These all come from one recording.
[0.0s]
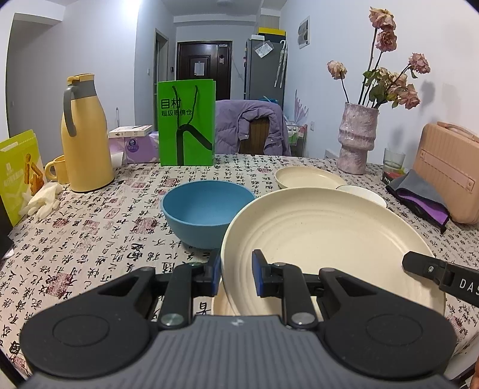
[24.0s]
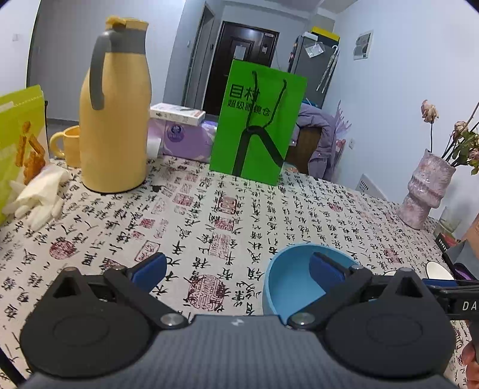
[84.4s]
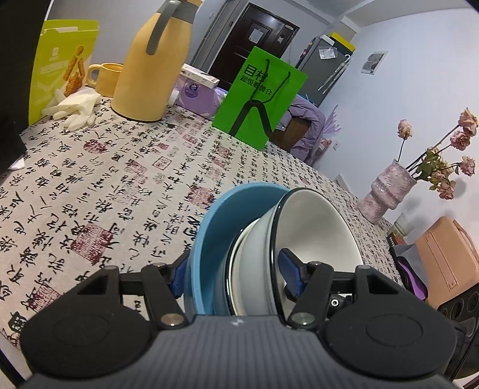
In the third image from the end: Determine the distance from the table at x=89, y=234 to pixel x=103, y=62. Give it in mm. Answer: approx. 3050 mm
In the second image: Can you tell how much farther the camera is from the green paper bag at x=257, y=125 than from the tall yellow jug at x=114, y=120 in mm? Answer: approx. 188 mm
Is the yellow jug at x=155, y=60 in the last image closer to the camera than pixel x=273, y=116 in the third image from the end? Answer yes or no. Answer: yes
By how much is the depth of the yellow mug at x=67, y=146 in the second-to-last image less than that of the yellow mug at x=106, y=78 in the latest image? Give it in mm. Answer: 64 mm
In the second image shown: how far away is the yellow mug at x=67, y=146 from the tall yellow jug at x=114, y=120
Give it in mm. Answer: approx. 211 mm
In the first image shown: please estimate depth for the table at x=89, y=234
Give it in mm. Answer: approx. 365 mm
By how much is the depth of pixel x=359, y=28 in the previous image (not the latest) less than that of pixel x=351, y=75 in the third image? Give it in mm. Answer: 550 mm
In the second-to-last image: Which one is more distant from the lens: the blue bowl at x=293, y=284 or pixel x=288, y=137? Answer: pixel x=288, y=137
